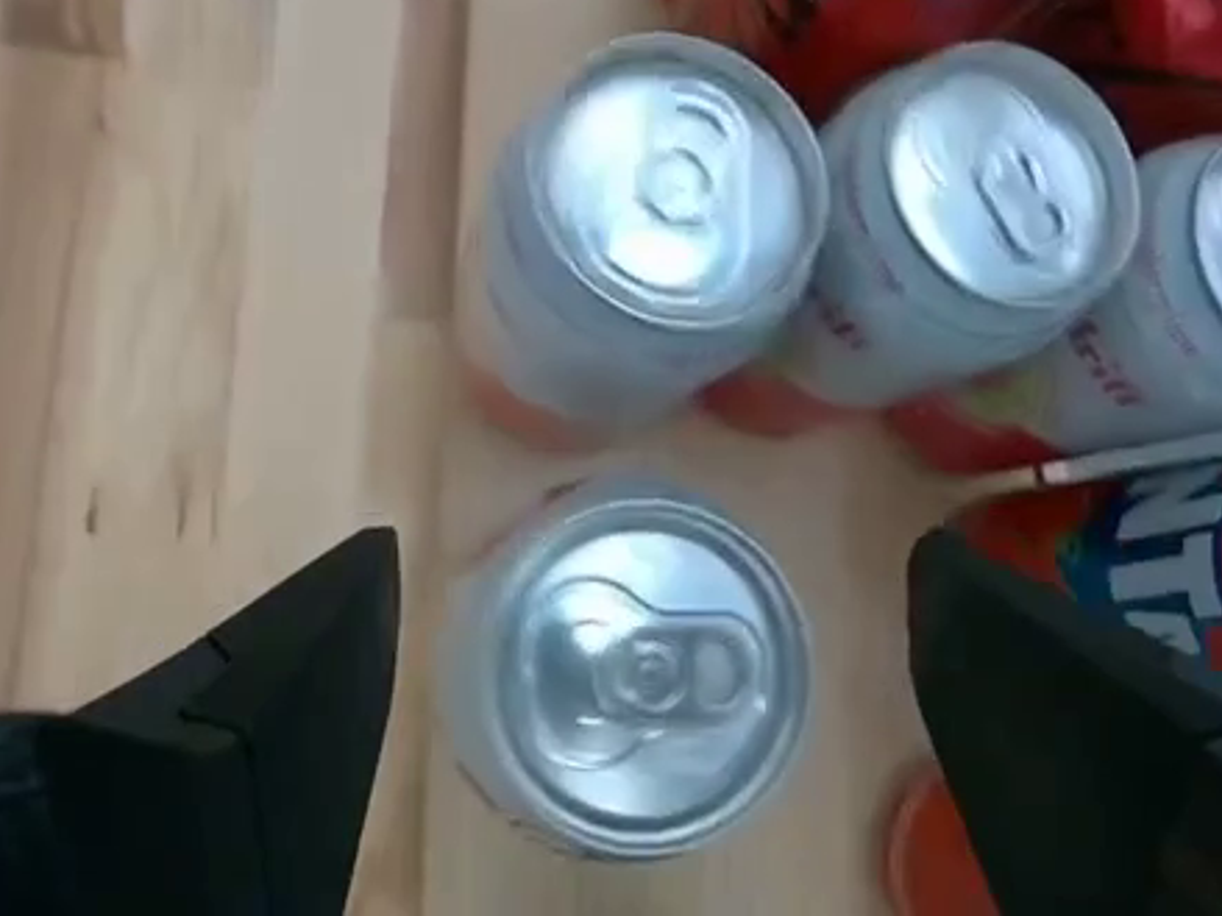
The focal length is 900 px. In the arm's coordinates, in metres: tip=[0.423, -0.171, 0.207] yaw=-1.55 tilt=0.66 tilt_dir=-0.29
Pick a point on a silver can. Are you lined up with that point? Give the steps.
Silver can: pixel (624, 658)
Going straight down, the gripper lands at: (586, 592)
Offset right in the picture ≈ 0.006 m
Offset up in the picture ≈ -0.010 m
Picture right, in the arm's axes = (cos(yaw), sin(yaw)) = (cos(-1.55), sin(-1.55)) = (0.021, -1.000)
Picture up, in the arm's axes = (-sin(yaw), cos(yaw)) = (1.000, 0.021)
Move = offset right × picture right + offset up × picture up = 0.006 × (0.021, -1.000) + (-0.010) × (1.000, 0.021) = (-0.010, -0.006) m
Target = tip + move = (0.423, -0.171) + (-0.010, -0.006) = (0.413, -0.177) m
Length of the move = √((-0.010)² + (-0.006)²) = 0.012 m
Lined up (within 0.02 m)? 0.012 < 0.02, so yes
